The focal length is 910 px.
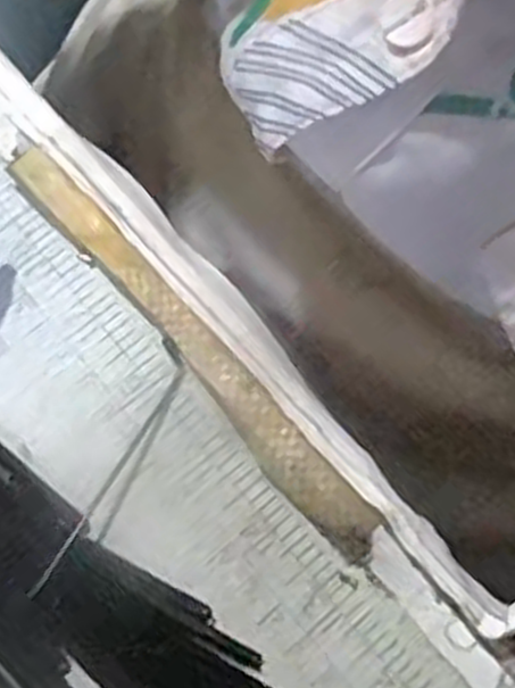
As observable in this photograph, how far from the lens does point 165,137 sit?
0.39 m

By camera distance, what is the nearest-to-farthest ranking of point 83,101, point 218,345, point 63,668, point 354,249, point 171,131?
point 63,668 < point 218,345 < point 354,249 < point 171,131 < point 83,101

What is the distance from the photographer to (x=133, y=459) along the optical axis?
0.24 metres

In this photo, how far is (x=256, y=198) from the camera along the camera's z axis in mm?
349

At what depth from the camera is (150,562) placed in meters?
0.24

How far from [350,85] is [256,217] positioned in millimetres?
136

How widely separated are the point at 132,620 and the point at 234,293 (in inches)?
3.66

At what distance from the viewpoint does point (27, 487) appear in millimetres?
238

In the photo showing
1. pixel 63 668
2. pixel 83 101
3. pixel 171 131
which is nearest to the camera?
pixel 63 668

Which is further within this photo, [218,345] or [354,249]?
[354,249]

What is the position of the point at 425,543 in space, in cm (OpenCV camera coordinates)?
(4.3, 5.2, 24.0)

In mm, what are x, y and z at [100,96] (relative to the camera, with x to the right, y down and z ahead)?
(-73, -115, 418)

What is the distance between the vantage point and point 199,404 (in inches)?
9.77

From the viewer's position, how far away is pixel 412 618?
9.43 inches

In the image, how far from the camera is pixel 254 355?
252mm

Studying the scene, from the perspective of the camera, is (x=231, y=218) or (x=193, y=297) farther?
(x=231, y=218)

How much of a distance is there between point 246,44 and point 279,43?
0.01 meters

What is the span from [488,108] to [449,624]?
129mm

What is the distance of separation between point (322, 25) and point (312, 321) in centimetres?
13.6

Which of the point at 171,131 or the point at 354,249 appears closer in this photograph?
the point at 354,249

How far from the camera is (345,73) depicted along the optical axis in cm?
21.5

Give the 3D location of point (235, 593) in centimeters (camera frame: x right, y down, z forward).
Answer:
(-0.6, 6.4, 23.6)

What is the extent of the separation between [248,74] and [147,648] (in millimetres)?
148
